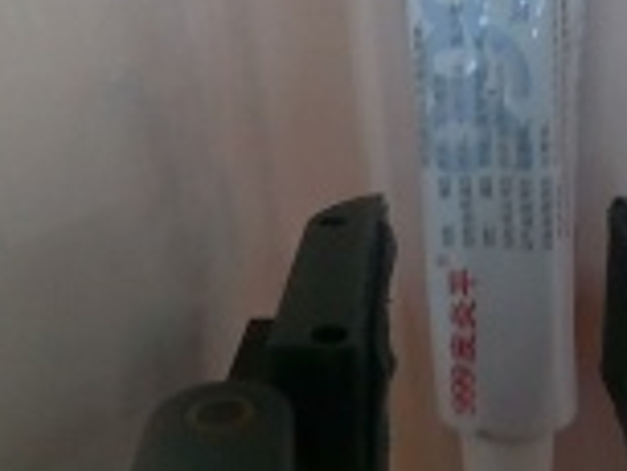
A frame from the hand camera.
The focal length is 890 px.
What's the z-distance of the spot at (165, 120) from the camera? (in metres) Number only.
0.162
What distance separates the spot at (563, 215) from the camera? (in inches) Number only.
4.1
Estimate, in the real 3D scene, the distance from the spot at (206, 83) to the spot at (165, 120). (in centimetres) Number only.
1.1
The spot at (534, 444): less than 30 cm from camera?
yes
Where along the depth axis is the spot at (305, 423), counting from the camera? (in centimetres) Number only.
7.7
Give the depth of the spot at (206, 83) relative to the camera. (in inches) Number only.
6.2
